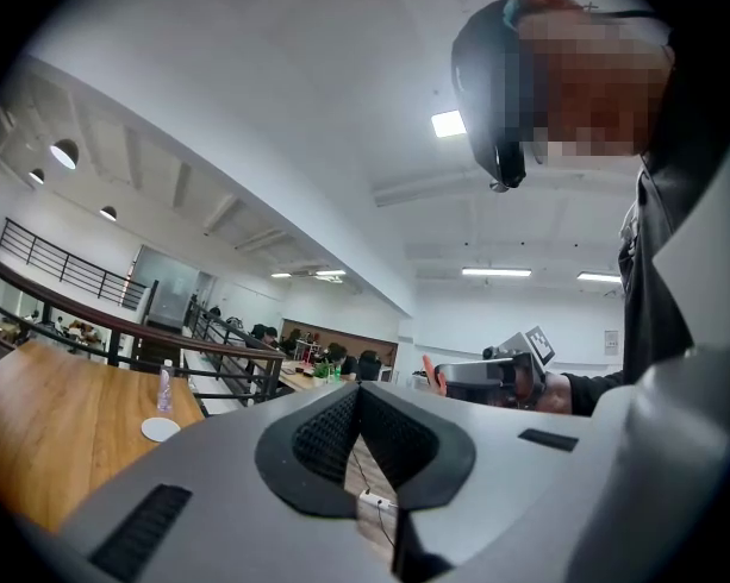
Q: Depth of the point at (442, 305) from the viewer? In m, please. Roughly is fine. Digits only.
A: 3.82
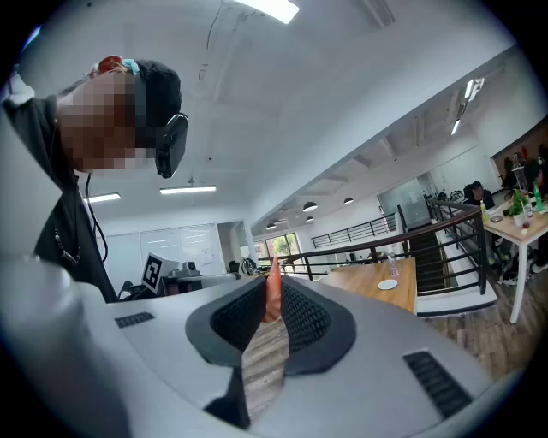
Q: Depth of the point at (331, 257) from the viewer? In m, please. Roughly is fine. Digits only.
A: 7.63
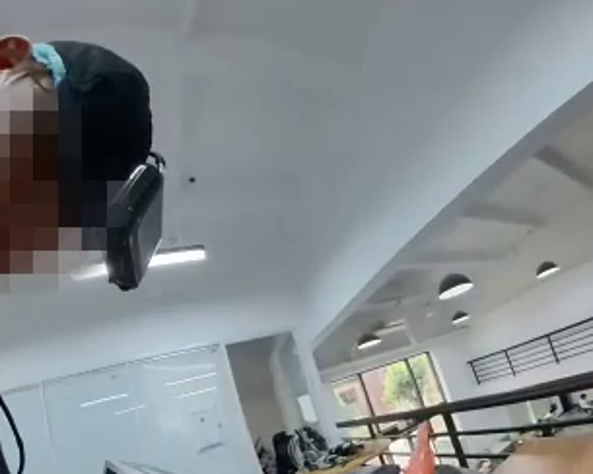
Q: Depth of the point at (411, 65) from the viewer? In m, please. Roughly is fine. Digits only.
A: 1.75
